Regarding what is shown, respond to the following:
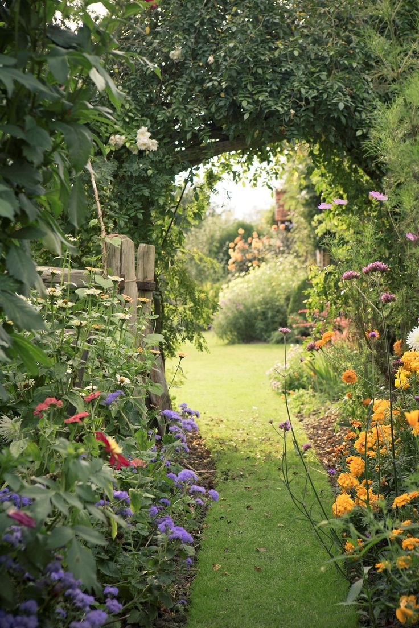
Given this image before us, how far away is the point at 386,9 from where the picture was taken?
361cm

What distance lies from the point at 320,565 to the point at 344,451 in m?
0.81

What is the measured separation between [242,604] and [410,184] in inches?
82.2

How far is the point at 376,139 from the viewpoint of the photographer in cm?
419

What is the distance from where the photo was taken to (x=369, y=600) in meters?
2.04

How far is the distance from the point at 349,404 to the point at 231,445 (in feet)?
3.42

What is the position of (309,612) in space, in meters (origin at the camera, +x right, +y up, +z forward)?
(0.41, -1.22, 2.41)

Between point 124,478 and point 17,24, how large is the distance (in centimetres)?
168

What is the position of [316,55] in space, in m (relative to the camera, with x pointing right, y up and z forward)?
(0.86, 2.07, 4.73)

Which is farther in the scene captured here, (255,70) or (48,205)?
(255,70)

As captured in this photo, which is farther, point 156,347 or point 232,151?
point 232,151

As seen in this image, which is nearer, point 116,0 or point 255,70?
point 116,0

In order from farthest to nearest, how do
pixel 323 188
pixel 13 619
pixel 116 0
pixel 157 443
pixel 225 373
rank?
pixel 225 373 > pixel 323 188 > pixel 157 443 > pixel 116 0 > pixel 13 619

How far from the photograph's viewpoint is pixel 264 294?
12422mm

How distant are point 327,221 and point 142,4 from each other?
14.2 feet

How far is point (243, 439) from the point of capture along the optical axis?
511cm

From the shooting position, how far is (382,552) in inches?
94.6

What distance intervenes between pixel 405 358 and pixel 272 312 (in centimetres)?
934

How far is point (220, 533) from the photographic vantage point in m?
3.25

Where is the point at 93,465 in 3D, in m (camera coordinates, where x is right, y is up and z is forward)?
(-0.31, -0.41, 1.60)

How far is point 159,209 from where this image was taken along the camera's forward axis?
490 cm

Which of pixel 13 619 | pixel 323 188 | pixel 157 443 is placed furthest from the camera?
pixel 323 188

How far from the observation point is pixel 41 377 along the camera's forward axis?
2656 millimetres
